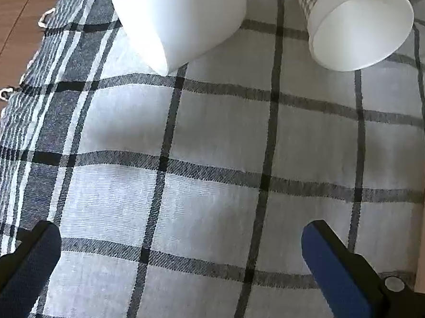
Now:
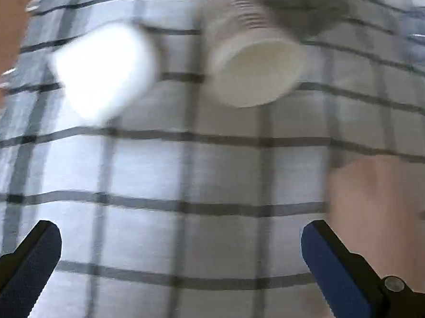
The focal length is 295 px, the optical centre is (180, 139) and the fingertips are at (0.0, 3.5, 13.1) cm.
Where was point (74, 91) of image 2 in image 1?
[136, 27]
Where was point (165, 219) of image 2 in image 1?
[238, 196]
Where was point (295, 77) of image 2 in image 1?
[401, 40]
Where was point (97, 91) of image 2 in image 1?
[170, 26]
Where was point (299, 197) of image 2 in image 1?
[393, 183]
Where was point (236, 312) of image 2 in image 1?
[312, 316]
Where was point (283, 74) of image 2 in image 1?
[392, 34]
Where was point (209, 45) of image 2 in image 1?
out of view
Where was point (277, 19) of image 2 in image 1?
out of view
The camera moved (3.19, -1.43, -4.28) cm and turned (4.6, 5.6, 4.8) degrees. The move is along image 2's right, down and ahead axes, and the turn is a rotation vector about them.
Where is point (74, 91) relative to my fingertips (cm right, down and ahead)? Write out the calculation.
Match in image 1: (136, 27)
Lens distortion: too large to triangulate
Depth by eye: about 19.2 cm
Right of the camera: about -7.4 cm
Down from the camera: about -3.3 cm
From the fingertips = (right, down, depth) - fingertips = (-7.4, -3.3, 19.2) - (0.0, 3.5, 13.1) = (-7.4, -6.8, 6.1) cm
Between the fingers? no
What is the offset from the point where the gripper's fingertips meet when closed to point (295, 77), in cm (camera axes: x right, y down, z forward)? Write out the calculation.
Match in image 1: (401, 40)
Lens distortion: too large to triangulate
Depth by eye: about 20.7 cm
Right of the camera: about 8.6 cm
Down from the camera: about -4.7 cm
From the fingertips = (right, down, depth) - fingertips = (8.6, -4.7, 20.7) - (0.0, 3.5, 13.1) = (8.6, -8.2, 7.6) cm
Between the fingers? no
